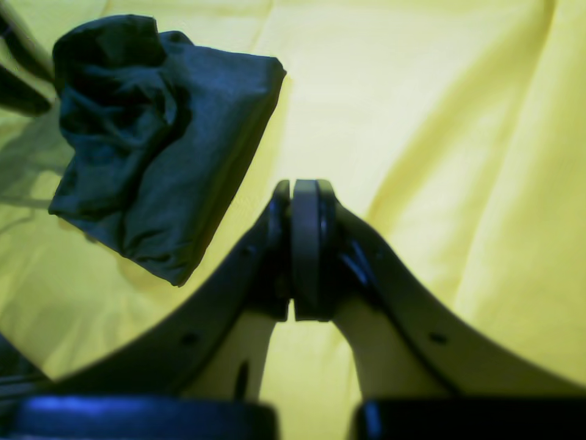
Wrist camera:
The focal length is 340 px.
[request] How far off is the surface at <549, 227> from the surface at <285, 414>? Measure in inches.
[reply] 8.5
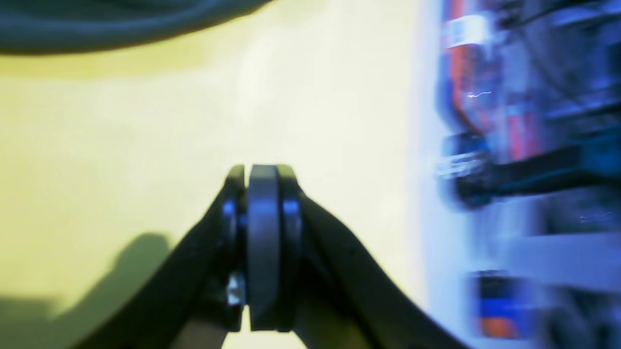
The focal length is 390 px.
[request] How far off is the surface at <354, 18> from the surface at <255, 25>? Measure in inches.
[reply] 4.6
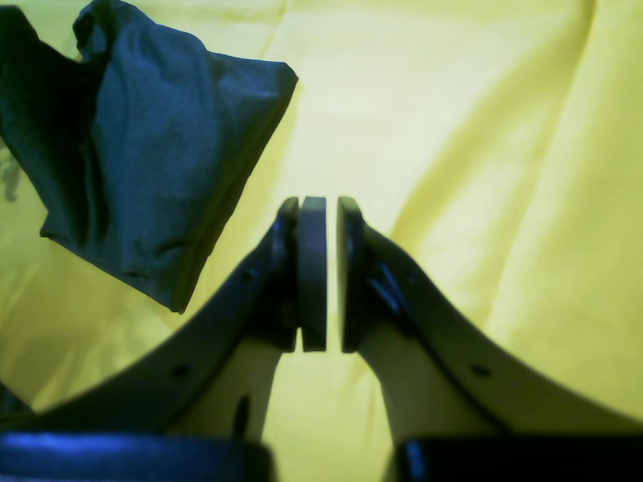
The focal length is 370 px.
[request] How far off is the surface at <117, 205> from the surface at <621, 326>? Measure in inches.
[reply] 13.9
